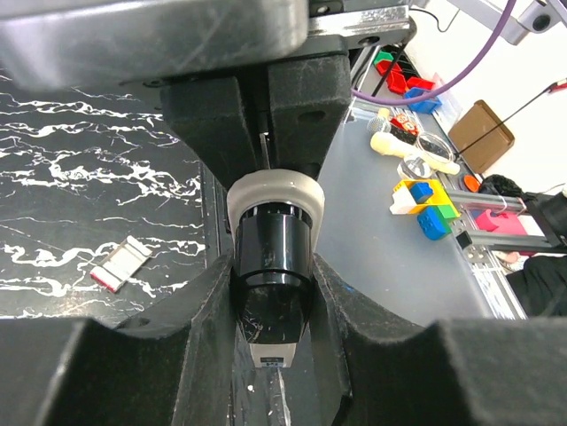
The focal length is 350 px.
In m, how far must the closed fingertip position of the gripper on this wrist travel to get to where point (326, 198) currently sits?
0.519

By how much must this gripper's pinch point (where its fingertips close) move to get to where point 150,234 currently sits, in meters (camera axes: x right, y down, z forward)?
(-0.178, 0.009, 0.341)

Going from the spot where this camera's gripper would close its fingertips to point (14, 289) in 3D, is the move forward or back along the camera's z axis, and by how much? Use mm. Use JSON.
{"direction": "forward", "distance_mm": 245}

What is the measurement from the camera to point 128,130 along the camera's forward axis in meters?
0.584

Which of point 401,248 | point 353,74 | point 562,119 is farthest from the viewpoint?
point 562,119

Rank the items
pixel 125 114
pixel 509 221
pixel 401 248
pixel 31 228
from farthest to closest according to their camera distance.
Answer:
pixel 509 221 → pixel 401 248 → pixel 125 114 → pixel 31 228

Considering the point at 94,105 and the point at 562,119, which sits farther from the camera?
the point at 562,119

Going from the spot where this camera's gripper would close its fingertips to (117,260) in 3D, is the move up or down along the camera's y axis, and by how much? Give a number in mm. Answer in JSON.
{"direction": "down", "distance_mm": 40}

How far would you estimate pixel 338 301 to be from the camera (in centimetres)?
8.9

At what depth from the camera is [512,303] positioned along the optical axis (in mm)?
674

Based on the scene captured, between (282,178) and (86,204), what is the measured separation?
0.450 metres

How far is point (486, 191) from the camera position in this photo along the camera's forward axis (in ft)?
6.345

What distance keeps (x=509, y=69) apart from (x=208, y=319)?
8.958 ft

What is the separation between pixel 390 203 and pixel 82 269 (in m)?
0.560

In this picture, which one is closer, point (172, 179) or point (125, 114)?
point (172, 179)

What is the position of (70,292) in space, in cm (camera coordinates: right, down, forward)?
(-24.8, 9.2, 41.3)

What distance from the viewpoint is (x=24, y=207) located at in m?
0.452

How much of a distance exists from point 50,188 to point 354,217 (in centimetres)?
49.7

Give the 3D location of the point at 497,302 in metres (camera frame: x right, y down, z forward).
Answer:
(0.424, 0.166, 0.661)

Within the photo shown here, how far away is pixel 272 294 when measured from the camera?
10.9cm

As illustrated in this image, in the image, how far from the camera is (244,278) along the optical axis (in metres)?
0.109

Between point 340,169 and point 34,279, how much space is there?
0.548 meters

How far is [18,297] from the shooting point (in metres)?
0.391

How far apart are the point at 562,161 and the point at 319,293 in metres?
2.442

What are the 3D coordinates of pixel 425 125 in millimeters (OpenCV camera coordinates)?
(1106, -670, 2567)

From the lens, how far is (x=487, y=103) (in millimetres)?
2307

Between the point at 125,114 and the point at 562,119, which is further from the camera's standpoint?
the point at 562,119
